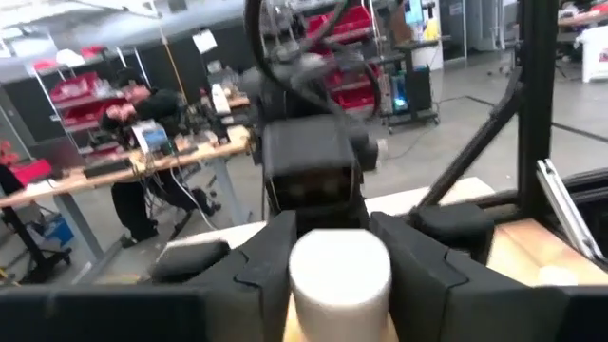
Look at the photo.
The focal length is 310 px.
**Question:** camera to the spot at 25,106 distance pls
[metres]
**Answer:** 4.083 m

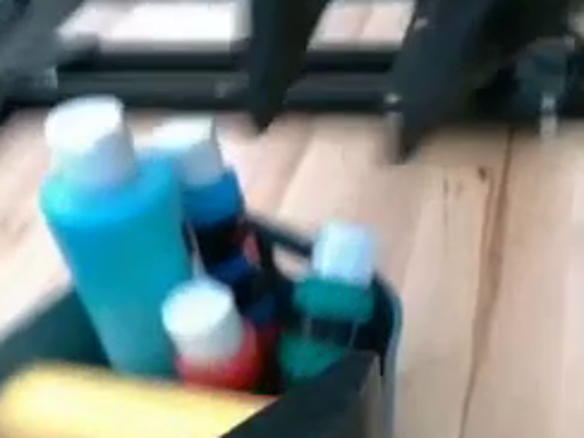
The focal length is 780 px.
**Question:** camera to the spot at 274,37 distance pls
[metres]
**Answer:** 0.210 m

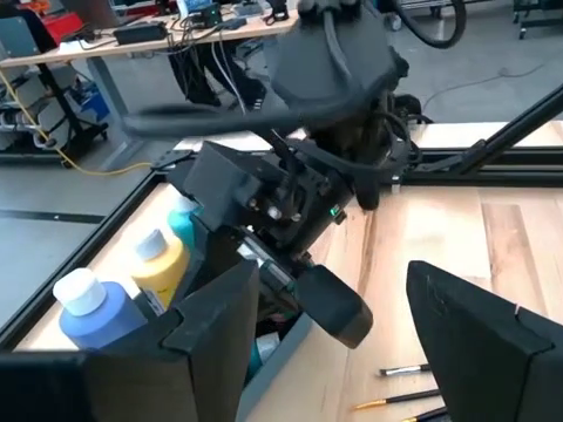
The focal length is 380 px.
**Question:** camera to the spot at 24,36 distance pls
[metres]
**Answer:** 2.136 m

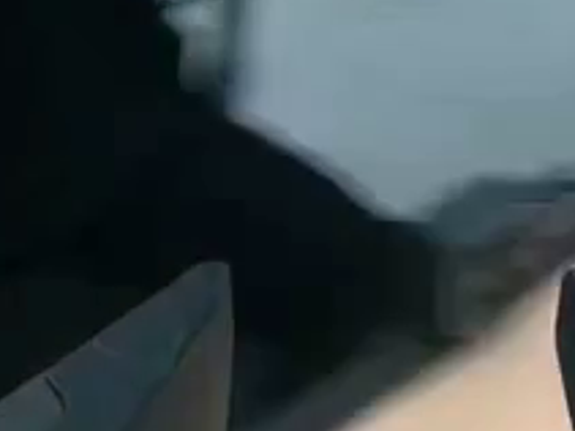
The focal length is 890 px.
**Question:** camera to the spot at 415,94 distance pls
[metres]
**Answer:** 1.950 m

